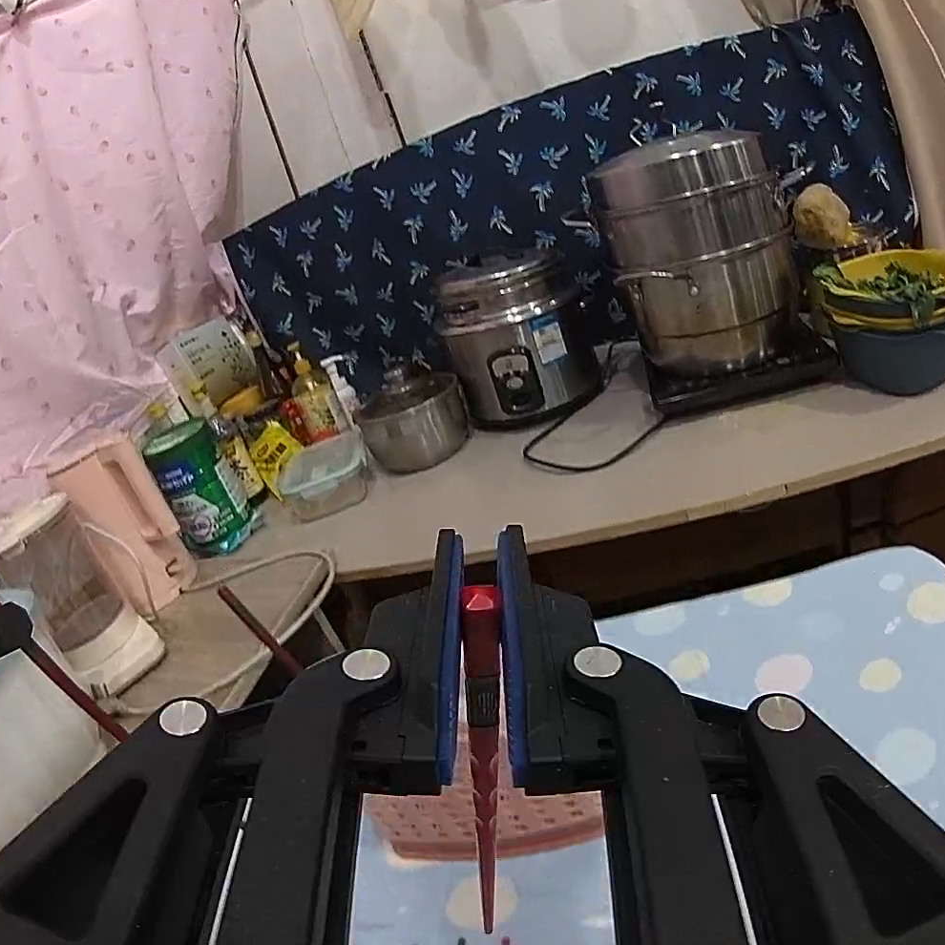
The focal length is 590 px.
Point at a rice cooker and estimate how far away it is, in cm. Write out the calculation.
Location: (515, 335)
Edges: (489, 258), (539, 419)
Size in the image = sqrt((539 - 489)**2 + (419 - 258)**2) = 169 px
True size ~ 26.9 cm
Depth = focal length * true size / size in the image = 590 * 26.9 / 169 = 93.9 cm
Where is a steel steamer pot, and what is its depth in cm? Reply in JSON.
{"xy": [697, 259], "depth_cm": 71.2}
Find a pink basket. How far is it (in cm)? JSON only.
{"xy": [421, 822], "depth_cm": 32.8}
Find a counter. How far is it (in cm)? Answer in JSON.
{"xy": [716, 459], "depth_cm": 68.3}
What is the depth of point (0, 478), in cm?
63.1
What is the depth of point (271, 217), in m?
1.205
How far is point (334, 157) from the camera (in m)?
1.235
